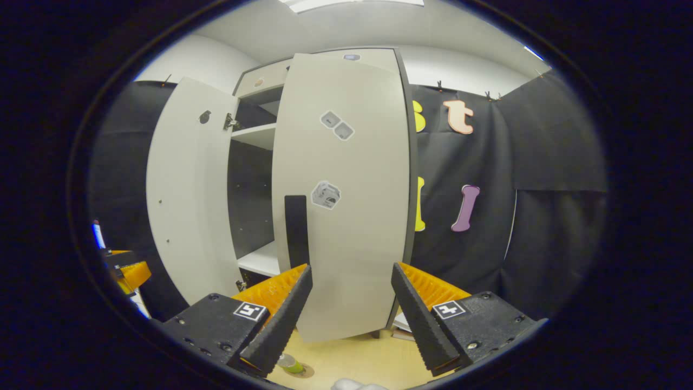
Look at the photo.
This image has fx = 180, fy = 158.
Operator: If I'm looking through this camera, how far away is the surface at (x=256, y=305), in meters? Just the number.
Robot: 0.068
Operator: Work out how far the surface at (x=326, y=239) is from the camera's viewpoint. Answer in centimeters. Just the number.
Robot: 34.7
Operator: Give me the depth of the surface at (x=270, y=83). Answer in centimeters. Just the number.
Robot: 36.8
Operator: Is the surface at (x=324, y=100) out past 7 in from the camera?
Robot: Yep
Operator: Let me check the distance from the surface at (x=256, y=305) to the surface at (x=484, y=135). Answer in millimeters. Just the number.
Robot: 1183
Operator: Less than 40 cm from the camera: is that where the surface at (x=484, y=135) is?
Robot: Nope
